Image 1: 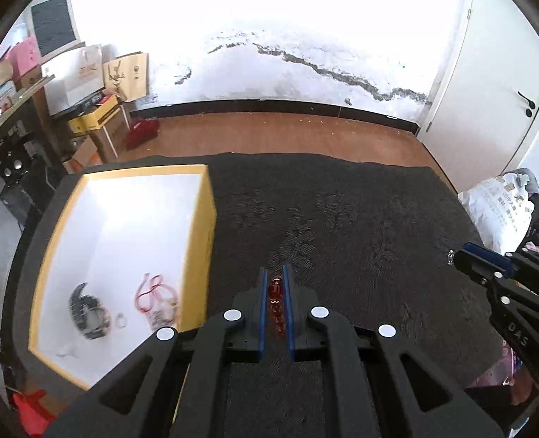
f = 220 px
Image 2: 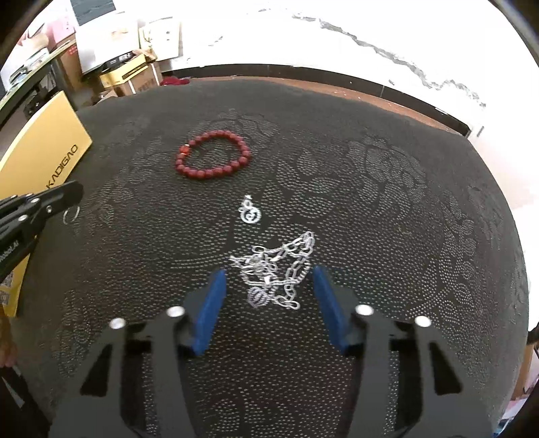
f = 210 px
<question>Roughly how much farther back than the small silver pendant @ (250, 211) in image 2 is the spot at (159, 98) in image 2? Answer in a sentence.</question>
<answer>From the viewpoint, the spot at (159, 98) in image 2 is farther than the small silver pendant @ (250, 211) in image 2 by approximately 0.109 metres.</answer>
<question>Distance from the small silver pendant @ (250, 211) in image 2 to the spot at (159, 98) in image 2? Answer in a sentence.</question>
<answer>The segment joining the spot at (159, 98) in image 2 and the small silver pendant @ (250, 211) in image 2 has a length of 0.276 metres.</answer>
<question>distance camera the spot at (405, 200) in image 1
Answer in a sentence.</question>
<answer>The distance between the lens and the spot at (405, 200) in image 1 is 0.420 metres.</answer>
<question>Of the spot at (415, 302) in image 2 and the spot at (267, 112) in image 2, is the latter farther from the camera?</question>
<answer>yep</answer>
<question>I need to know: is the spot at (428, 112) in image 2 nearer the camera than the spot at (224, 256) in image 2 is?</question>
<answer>nope</answer>
